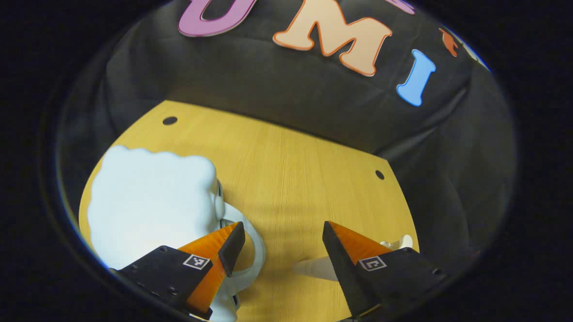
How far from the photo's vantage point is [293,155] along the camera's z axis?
0.461 meters

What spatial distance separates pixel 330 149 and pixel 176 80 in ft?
2.137

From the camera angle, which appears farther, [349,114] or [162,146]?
[349,114]

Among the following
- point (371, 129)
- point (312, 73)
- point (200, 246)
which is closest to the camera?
point (200, 246)

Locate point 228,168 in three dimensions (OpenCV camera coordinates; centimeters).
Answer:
(-13.7, 2.1, 35.1)

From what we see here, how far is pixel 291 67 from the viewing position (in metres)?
0.372

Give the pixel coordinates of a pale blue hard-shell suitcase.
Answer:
[152, 206]

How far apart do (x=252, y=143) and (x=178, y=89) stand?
389 millimetres

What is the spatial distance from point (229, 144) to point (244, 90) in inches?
8.15

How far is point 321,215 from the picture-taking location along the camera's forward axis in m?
0.338

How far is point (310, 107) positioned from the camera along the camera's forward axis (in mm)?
479

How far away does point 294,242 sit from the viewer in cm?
26.8

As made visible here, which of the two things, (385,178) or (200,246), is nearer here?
(200,246)

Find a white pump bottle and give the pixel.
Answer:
(315,267)

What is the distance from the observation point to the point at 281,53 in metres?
0.335

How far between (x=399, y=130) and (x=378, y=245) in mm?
643

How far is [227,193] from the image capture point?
303 mm

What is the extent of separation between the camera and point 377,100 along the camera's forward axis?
1.424ft

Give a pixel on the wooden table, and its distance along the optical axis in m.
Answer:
(291, 178), 0.394 m

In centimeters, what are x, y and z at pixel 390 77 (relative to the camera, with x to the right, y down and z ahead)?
(35.1, -32.2, 36.0)
